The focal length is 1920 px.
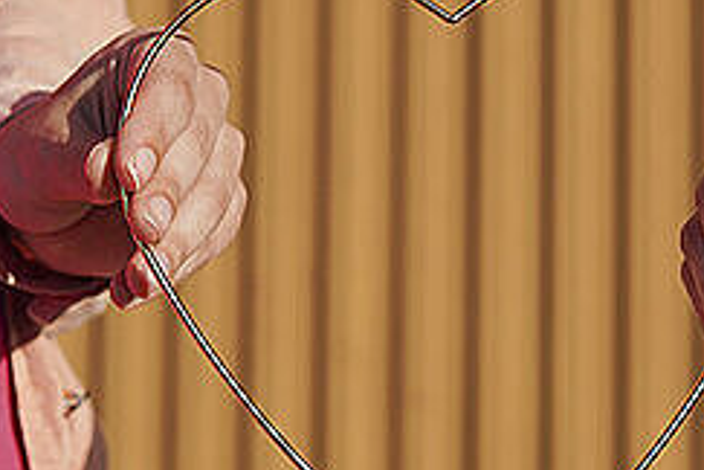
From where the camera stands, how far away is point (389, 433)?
1.99 metres

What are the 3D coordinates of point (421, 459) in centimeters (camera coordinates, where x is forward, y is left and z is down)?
(208, -8, 24)

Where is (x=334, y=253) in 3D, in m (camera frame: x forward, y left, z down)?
(2.21, 0.02, 0.02)

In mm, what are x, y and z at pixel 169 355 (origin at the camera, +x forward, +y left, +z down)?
(2277, 215, 142)

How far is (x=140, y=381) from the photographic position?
7.48 feet

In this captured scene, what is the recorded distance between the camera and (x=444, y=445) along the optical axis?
2109mm

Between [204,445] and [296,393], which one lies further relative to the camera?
[204,445]

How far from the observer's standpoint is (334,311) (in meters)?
2.21

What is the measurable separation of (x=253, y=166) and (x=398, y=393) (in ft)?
2.23

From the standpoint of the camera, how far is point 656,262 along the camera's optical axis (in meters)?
2.17

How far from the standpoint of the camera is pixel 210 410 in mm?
2248

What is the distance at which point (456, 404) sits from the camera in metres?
2.13

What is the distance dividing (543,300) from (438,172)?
0.81 feet

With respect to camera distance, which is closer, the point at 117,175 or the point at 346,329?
the point at 117,175

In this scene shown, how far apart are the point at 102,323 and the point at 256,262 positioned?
0.28 metres

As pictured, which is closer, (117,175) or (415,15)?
(117,175)

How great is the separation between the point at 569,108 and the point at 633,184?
12 cm

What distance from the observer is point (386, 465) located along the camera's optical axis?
2.01m

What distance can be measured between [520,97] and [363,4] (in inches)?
17.4

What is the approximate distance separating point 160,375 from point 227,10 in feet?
1.44

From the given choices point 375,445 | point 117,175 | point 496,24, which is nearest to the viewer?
point 117,175

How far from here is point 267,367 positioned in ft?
4.93

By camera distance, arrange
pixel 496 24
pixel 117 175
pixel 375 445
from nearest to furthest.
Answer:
pixel 117 175, pixel 496 24, pixel 375 445
